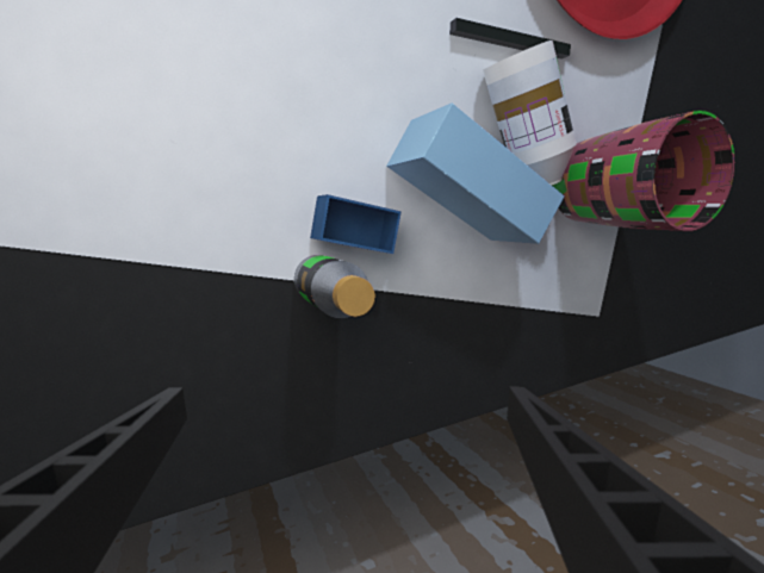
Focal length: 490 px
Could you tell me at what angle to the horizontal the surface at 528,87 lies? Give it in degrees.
33°
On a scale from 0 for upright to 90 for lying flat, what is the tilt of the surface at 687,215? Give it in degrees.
1°
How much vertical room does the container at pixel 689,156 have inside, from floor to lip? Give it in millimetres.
137 mm
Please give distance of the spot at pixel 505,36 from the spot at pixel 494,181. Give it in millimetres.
173 mm
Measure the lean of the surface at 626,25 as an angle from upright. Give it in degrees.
55°
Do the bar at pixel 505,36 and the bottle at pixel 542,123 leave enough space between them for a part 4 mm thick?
yes
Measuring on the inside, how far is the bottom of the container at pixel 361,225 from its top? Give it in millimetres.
35 mm
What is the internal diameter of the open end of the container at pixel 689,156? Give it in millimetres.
102 mm
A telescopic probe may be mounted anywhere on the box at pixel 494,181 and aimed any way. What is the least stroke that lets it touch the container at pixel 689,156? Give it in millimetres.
49 mm
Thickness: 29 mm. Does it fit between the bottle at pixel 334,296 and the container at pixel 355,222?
no
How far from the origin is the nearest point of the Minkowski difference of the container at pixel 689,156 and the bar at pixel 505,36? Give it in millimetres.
89 mm
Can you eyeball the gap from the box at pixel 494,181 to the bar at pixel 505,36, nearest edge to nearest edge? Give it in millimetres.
92 mm
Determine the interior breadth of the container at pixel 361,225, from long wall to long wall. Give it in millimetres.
36 mm
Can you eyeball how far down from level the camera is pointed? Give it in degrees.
67°
